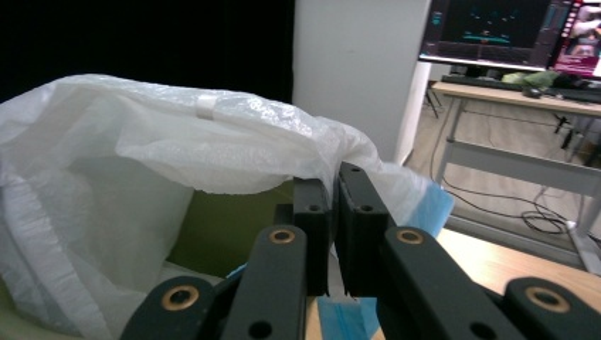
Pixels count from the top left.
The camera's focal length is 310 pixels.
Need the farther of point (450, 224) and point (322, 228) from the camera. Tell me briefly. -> point (450, 224)
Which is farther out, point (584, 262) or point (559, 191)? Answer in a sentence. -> It would be point (559, 191).
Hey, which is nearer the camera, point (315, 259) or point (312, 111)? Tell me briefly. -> Point (315, 259).
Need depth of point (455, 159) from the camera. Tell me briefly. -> Approximately 5.8 feet.
